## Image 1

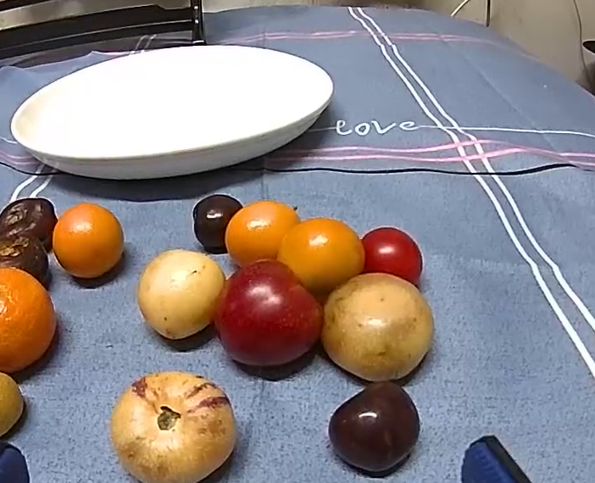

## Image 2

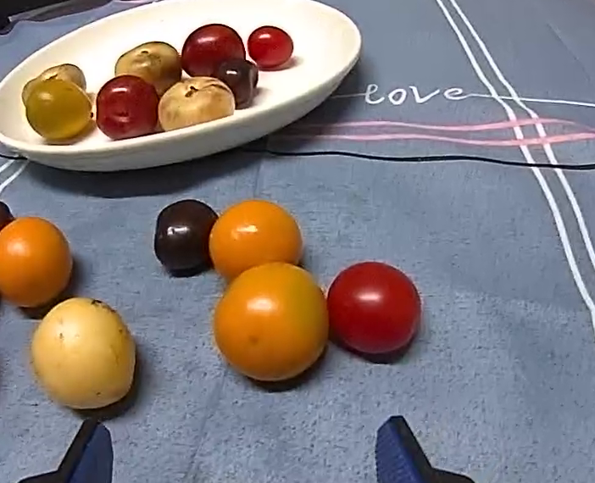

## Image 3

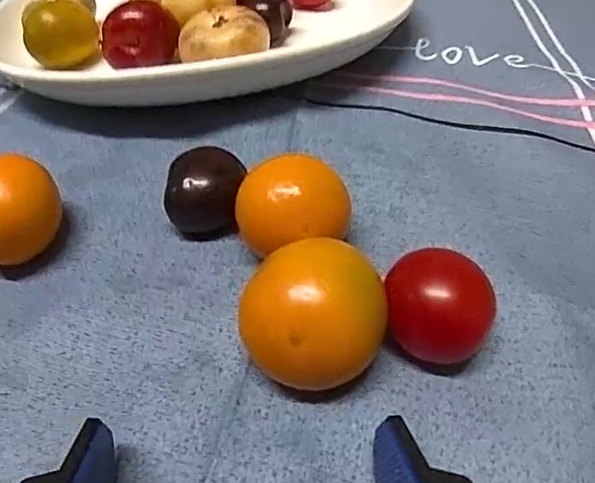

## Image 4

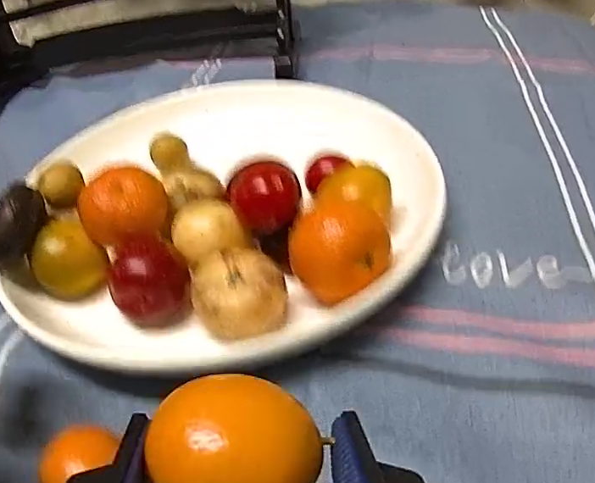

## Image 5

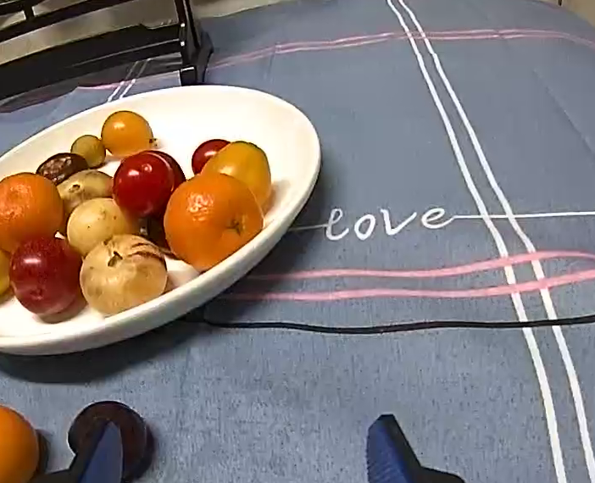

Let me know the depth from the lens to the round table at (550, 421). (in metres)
~0.168 m

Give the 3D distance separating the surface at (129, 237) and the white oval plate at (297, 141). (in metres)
~0.119 m

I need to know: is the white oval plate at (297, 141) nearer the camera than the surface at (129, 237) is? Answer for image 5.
no

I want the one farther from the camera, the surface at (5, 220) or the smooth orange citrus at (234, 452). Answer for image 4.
the surface at (5, 220)

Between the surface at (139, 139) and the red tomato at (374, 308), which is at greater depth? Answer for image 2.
the surface at (139, 139)

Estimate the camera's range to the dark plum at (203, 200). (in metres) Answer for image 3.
~0.167 m

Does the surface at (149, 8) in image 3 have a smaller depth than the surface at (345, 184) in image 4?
yes

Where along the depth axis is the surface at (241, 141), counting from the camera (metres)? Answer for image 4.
~0.368 m

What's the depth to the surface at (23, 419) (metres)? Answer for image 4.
~0.206 m

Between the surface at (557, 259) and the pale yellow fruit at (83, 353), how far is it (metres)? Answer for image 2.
~0.191 m

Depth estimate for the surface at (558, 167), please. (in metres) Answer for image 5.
~0.281 m

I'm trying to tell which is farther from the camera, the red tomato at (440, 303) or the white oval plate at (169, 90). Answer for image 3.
the white oval plate

